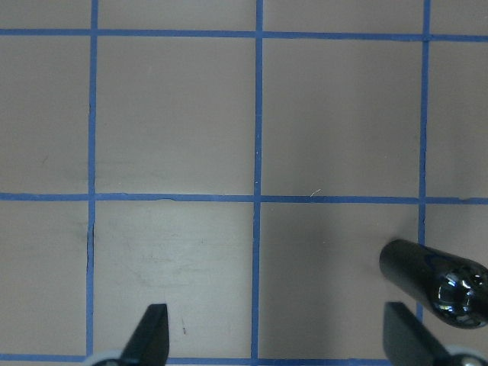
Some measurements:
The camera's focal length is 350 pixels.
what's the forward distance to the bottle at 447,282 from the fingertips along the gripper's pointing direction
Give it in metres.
0.190 metres
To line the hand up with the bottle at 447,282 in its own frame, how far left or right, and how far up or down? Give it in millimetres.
192 millimetres right, then 63 millimetres down
